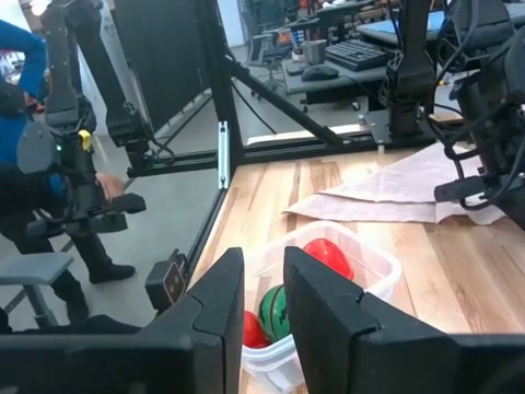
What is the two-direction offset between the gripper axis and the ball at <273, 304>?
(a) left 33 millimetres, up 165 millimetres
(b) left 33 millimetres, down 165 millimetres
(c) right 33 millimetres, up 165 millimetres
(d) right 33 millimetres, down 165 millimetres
(d) right 33 millimetres, down 165 millimetres

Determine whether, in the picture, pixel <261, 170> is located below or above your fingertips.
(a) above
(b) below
(a) above

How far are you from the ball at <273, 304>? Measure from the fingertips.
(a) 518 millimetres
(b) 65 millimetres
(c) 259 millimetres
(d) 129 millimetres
(c) 259 millimetres

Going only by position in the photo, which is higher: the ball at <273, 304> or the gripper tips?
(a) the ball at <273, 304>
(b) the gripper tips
(b) the gripper tips

